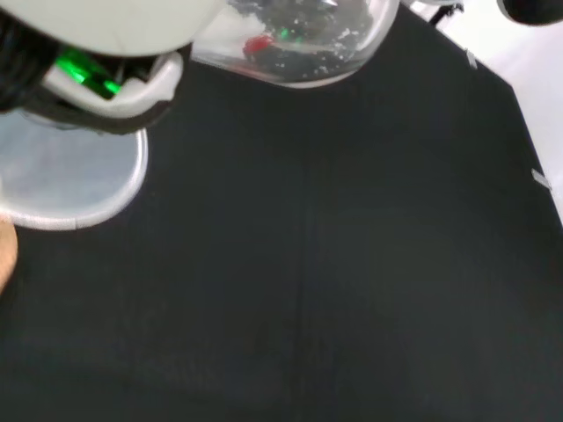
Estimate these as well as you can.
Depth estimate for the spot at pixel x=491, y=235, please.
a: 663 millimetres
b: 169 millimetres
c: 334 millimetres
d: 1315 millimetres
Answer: a
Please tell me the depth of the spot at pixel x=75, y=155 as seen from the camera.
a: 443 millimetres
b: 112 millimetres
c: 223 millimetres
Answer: c
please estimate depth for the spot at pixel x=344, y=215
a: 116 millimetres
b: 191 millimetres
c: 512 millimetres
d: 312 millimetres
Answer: c
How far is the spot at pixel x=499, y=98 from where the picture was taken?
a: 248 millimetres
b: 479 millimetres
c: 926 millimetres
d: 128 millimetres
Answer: c
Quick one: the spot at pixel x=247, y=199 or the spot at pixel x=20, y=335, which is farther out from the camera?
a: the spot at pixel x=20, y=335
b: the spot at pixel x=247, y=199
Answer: b
